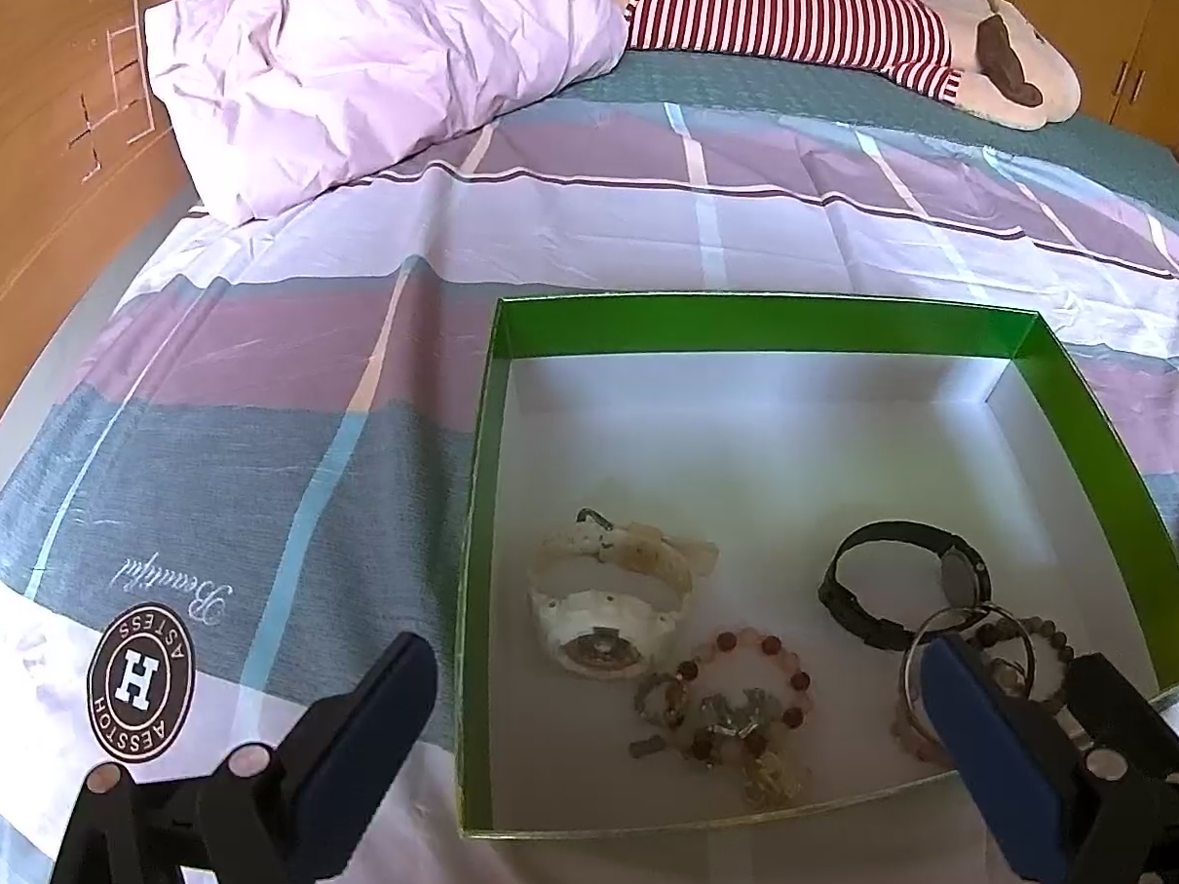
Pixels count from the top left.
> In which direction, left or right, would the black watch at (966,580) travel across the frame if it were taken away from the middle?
right
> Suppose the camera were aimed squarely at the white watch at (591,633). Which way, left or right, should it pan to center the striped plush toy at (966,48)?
right
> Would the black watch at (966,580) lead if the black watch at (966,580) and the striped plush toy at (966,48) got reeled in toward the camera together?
yes
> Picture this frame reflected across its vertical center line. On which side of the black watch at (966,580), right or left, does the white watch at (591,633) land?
right
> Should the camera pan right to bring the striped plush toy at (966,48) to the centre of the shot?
yes
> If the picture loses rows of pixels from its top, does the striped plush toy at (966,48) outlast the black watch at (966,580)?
no
